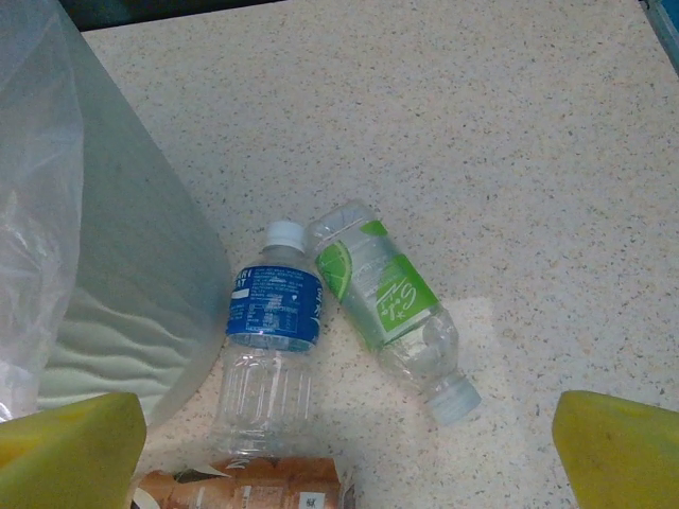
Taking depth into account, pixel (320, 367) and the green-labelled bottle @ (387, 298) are 85 mm apart.
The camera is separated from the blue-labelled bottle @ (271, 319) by 265 mm.
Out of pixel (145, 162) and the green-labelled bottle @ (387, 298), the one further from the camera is the green-labelled bottle @ (387, 298).
